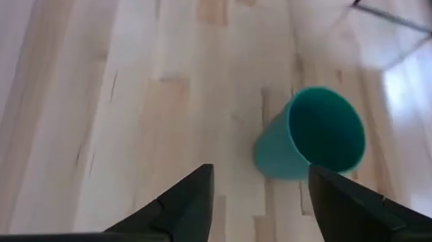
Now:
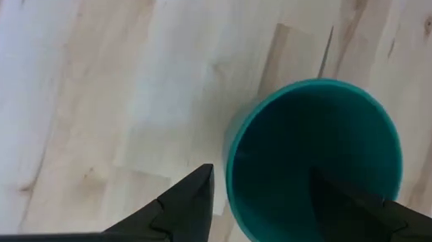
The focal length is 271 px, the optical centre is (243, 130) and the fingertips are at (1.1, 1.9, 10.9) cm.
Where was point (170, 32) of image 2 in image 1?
[201, 102]
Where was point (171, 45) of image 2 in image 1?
[204, 109]
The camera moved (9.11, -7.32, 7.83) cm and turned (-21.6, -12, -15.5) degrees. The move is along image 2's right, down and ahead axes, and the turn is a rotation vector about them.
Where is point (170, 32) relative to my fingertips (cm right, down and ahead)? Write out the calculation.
Same point in image 1: (201, 102)
Lens distortion: small
Without the rotation = (201, 102) rotated by (21.6, 12, 15.5) degrees = (282, -13)
Disparity in x = 282 - 170 = 112 px
Pixels from centre = 282 - 243 = 39 px
Depth = (focal length · move right - pixels from centre · move ahead) / disparity = (271 · 9.11 - 39 · 7.83) / 112 = (2468.81 - 305.37) / 112 = 2163.44 / 112 = 19.3 cm
Right of the camera = (x - centre x) · depth / focal length = (170 - 243) · 19.3 / 271 = -5.2 cm
Down from the camera = (y - centre y) · depth / focal length = (32 - 130) · 19.3 / 271 = -7.0 cm
From the fingertips = (right, down, depth) - fingertips = (-5.2, -7.0, 19.3) - (1.1, 1.9, 10.9) = (-6.3, -8.9, 8.4) cm
If I closed now, would that point be between the fingertips? no
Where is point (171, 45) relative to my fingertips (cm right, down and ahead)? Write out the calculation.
Same point in image 1: (204, 109)
Lens distortion: small
Without the rotation = (204, 109) rotated by (21.6, 12, 15.5) degrees = (283, -4)
Disparity in x = 283 - 171 = 112 px
Pixels from centre = 283 - 243 = 40 px
Depth = (focal length · move right - pixels from centre · move ahead) / disparity = (271 · 9.11 - 40 · 7.83) / 112 = (2468.81 - 313.2) / 112 = 2155.61 / 112 = 19.2 cm
Right of the camera = (x - centre x) · depth / focal length = (171 - 243) · 19.2 / 271 = -5.1 cm
Down from the camera = (y - centre y) · depth / focal length = (45 - 130) · 19.2 / 271 = -6.0 cm
From the fingertips = (right, down, depth) - fingertips = (-5.1, -6.0, 19.2) - (1.1, 1.9, 10.9) = (-6.2, -7.9, 8.3) cm
If I closed now, would that point be between the fingertips? no
